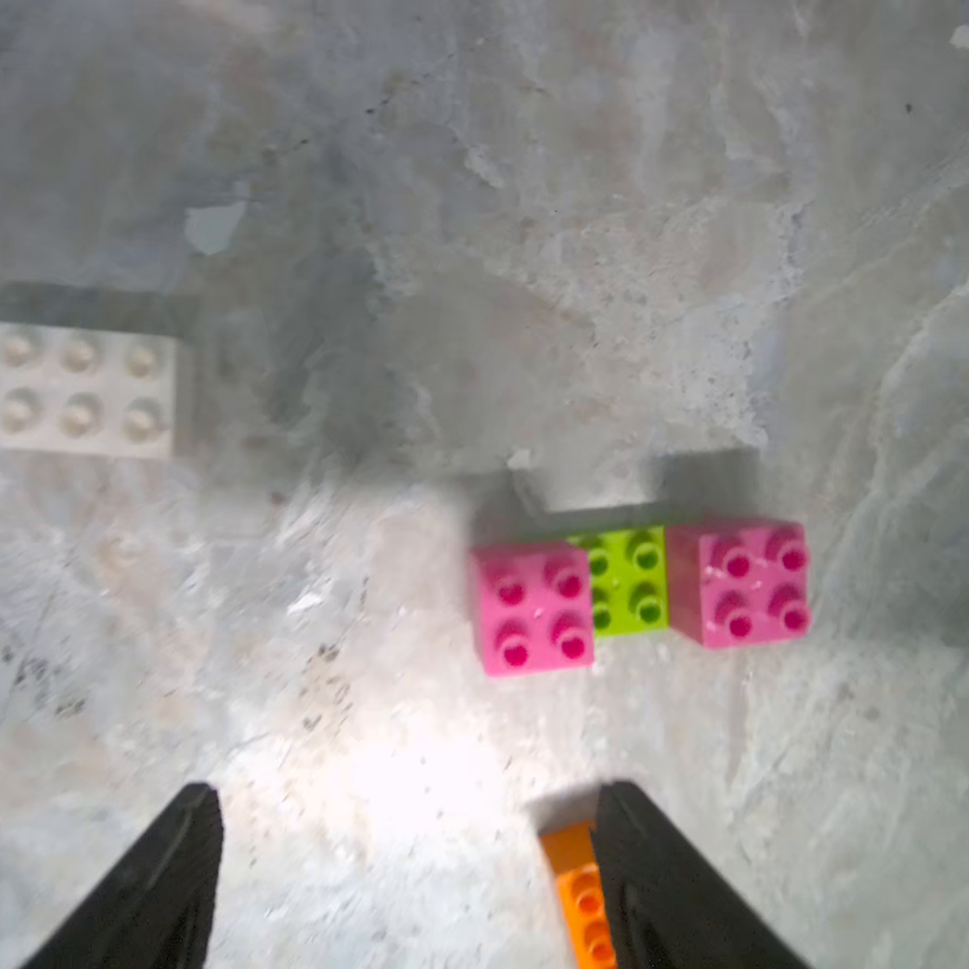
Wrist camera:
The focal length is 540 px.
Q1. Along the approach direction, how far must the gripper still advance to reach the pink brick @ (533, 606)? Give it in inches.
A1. Only counting the approach direction, the pink brick @ (533, 606) is forward of the fingertip plane by 2.6 in.

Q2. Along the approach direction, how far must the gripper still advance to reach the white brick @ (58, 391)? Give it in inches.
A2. Only counting the approach direction, the white brick @ (58, 391) is forward of the fingertip plane by 3.5 in.

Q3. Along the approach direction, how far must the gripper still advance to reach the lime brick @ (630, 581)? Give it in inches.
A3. Only counting the approach direction, the lime brick @ (630, 581) is forward of the fingertip plane by 3.4 in.

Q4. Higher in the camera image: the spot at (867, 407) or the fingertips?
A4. The spot at (867, 407) is higher in the camera image.

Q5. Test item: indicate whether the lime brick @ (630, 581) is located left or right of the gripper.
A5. To bring the tool in line with the lime brick @ (630, 581), nudge it right.

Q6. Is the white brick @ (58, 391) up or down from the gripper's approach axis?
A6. In the end effector's frame, the vertical direction toward the white brick @ (58, 391) is up.

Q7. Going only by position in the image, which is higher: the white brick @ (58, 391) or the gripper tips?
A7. In the image, the white brick @ (58, 391) appears higher than the gripper tips.

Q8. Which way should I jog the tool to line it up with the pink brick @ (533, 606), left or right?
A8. For alignment with the pink brick @ (533, 606), the direction of travel is right.

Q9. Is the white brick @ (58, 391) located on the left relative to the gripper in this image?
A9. yes

